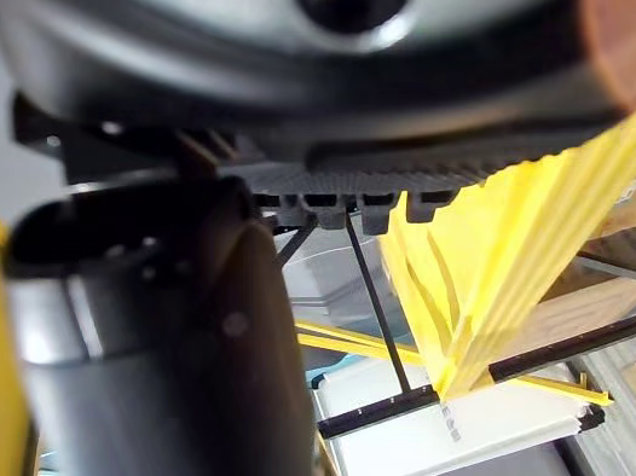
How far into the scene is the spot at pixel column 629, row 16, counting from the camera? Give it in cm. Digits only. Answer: 4.6
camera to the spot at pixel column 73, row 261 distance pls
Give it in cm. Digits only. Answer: 4.4
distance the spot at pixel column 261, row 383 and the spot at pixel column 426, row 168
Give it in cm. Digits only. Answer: 4.7
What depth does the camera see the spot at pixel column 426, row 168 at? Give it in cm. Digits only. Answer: 6.7
